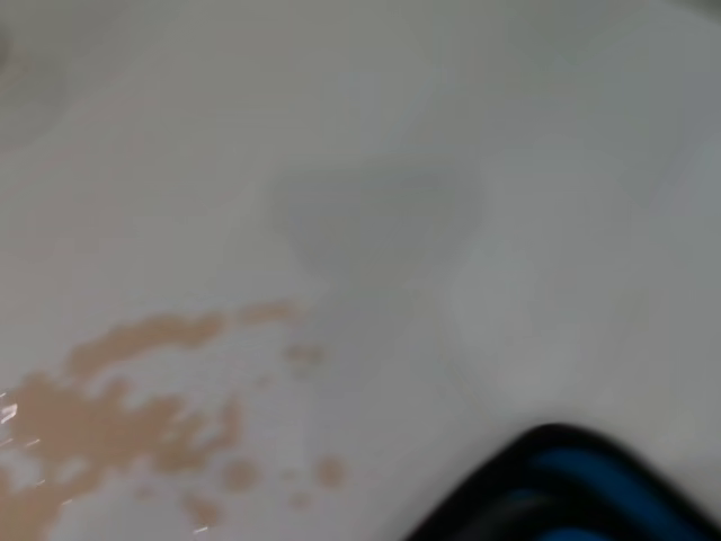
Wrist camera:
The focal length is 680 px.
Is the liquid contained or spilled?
Spilled, with scattered drops

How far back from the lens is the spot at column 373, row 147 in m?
approx. 0.344 meters

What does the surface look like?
It is a smooth, pale grey or white surface with faint reflections.

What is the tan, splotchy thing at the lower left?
It looks like a puddle of spilled tan liquid.

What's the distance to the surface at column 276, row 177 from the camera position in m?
approx. 0.337 meters

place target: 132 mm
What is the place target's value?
132 mm

